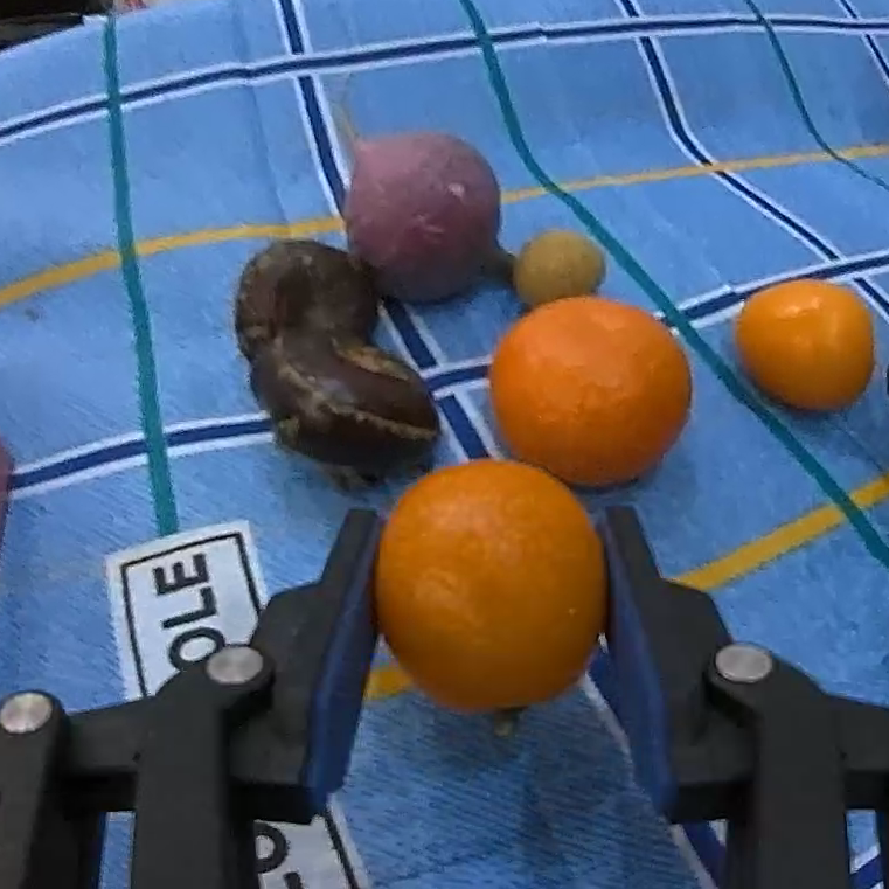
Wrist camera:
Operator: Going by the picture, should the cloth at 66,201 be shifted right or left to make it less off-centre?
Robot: Right.
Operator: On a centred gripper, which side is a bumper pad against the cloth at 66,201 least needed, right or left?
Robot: Right.
